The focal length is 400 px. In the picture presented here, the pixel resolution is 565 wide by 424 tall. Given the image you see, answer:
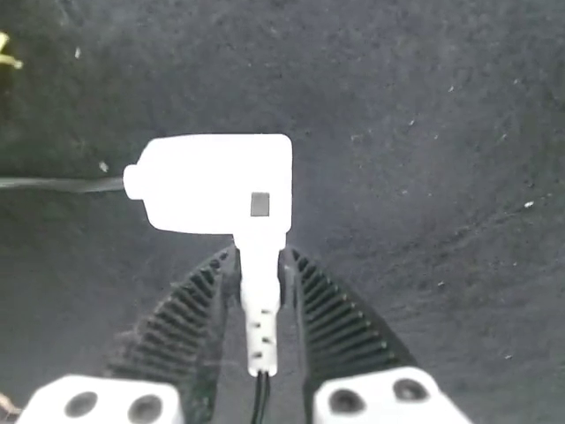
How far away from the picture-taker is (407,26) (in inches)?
3.98

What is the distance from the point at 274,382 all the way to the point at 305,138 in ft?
0.404

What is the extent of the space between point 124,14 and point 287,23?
43 mm

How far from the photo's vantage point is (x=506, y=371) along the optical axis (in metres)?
0.169

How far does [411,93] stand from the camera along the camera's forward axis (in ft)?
0.361

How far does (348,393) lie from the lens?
76 millimetres

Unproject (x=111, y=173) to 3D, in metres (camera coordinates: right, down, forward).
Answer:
(-0.055, -0.011, 0.134)

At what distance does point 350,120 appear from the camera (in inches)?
4.57

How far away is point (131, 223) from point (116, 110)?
0.042m

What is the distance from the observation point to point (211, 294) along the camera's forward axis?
105mm

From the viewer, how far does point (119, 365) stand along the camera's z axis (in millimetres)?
82

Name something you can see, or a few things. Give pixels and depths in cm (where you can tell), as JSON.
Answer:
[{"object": "white plug", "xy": [259, 309], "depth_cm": 12.6}, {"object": "angled white outlet socket", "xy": [217, 184]}]

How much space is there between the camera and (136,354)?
0.279ft

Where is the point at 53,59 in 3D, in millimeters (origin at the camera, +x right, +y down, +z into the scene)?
(-64, -42, 115)

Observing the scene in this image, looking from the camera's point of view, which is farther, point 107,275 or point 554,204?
point 107,275

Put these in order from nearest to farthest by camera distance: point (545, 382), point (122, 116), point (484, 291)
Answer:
point (122, 116) < point (484, 291) < point (545, 382)

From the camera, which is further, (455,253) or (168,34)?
(455,253)
